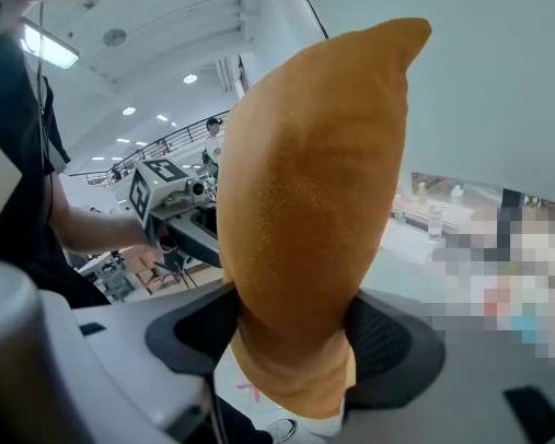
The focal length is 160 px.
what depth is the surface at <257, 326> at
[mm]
Approximately 80 mm.

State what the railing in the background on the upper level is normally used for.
It is normally used to keep people from falling off the edge of a raised floor.

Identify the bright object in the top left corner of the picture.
It is a lit rectangular ceiling light.

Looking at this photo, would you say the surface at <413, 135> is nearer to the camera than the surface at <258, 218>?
No.

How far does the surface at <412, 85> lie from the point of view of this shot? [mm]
Approximately 464 mm.

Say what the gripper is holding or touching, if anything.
The gripper is squeezing a soft, orange-brown object that looks like a small pillow.

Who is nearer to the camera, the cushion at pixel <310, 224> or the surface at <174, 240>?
The cushion at pixel <310, 224>.

